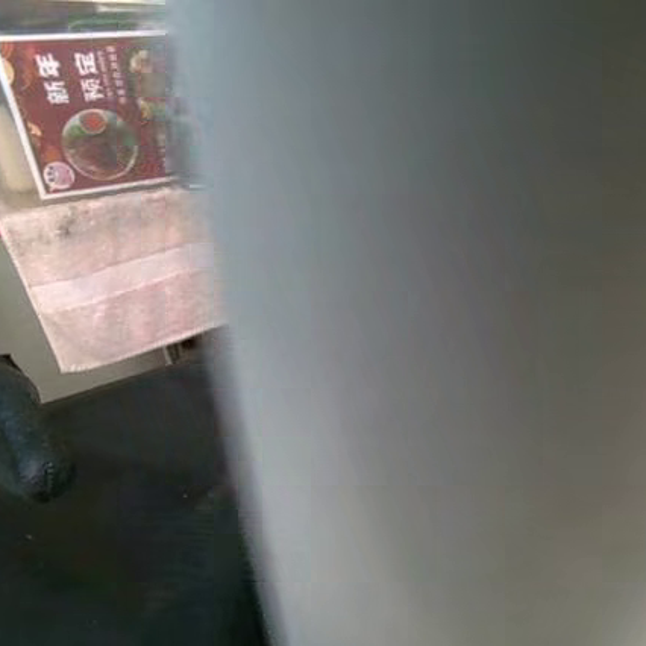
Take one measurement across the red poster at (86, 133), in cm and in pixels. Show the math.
True size ~ 15.5 cm
Edge pixels: (80, 34), (90, 191)
Size in pixels = sqrt((90 - 80)**2 + (191 - 34)**2) = 157 px
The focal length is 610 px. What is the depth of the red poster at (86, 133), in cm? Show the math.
Distance from the camera = focal length * true size / size in pixels = 610 * 15.5 / 157 = 60.2 cm
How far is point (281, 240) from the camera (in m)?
0.05
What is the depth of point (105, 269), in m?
0.70
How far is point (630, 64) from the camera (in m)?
0.04
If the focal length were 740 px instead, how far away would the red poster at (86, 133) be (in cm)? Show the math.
Distance from the camera = focal length * true size / size in pixels = 740 * 15.5 / 157 = 73.1 cm
